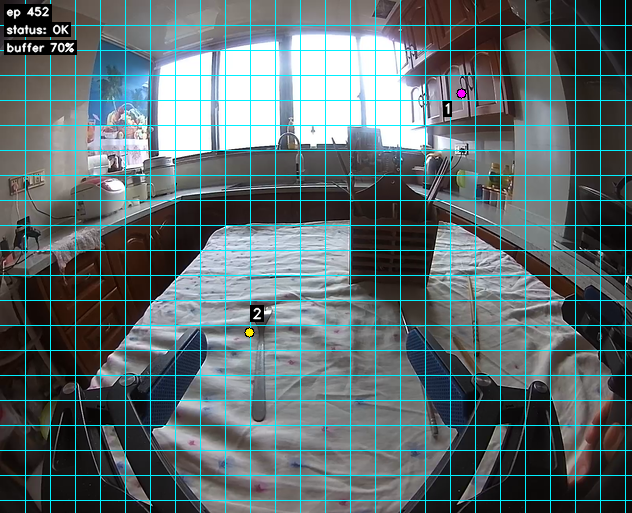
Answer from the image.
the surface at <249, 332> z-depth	11.6 inches
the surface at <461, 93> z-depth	36.2 inches
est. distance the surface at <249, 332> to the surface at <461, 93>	60.7 inches
